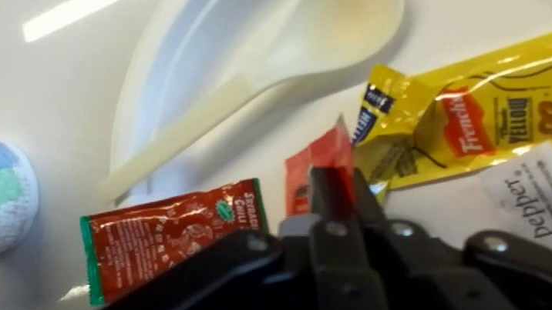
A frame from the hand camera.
### Depth order question: does the spot at x=469, y=62 come after the spot at x=266, y=42 going away from the camera? Write 1 for yes and 0 for no.
0

### How much distance separates the camera from the spot at x=251, y=30, in centimeters?
22.8 cm

### Give me the depth of the spot at x=522, y=63. Report lengths in centimeters.
18.9 cm

